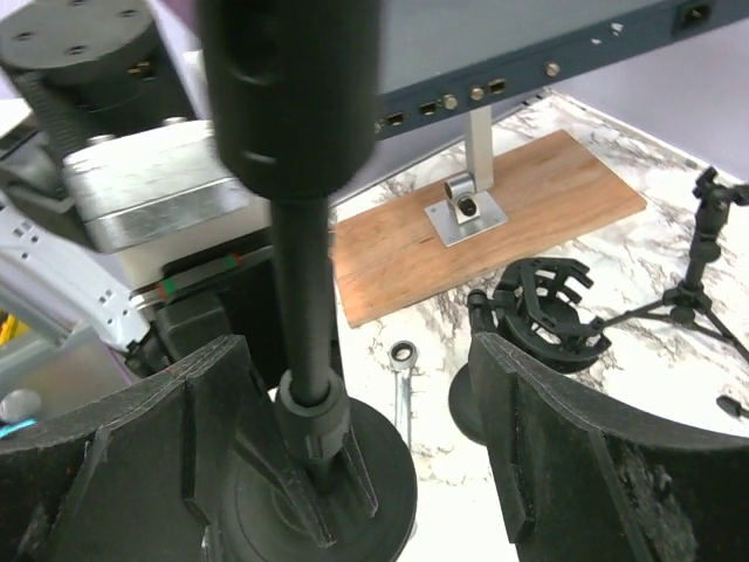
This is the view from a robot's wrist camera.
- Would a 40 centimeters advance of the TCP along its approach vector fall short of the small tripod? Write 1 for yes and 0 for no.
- 0
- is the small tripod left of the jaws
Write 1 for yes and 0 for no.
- 0
